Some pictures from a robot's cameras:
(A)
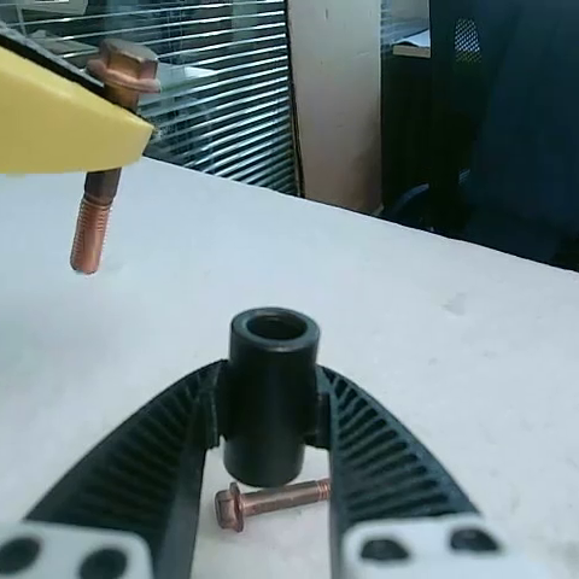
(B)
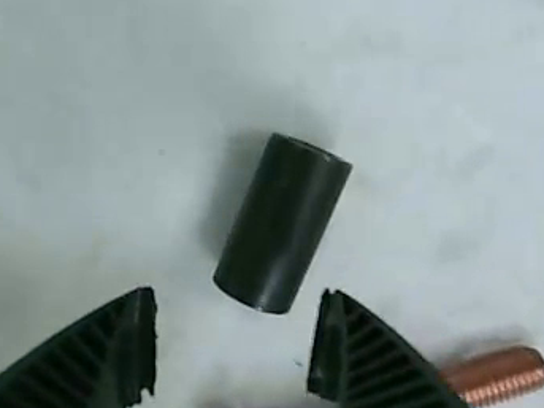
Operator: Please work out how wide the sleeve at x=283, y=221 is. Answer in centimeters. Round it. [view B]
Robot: 2 centimeters.
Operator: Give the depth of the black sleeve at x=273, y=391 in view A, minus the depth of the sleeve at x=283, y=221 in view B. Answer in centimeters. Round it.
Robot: -3 centimeters.
